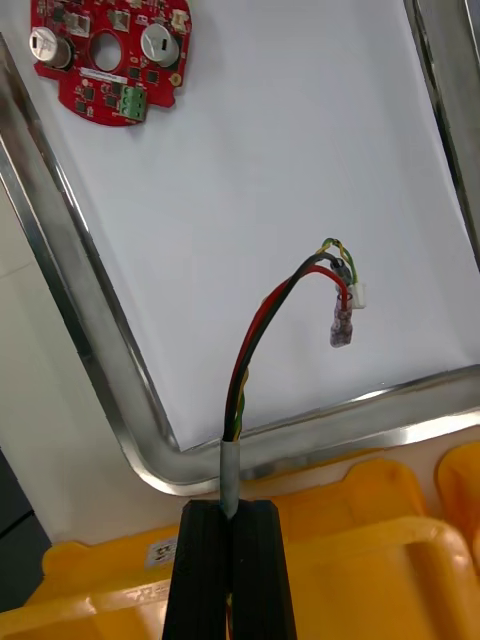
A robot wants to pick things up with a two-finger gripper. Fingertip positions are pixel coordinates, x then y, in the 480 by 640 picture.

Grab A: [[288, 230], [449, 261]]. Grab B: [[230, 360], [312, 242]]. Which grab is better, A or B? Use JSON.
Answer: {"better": "B", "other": "finger_hits_object"}

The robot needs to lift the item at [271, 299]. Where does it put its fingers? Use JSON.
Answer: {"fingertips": [[197, 301], [427, 350]]}

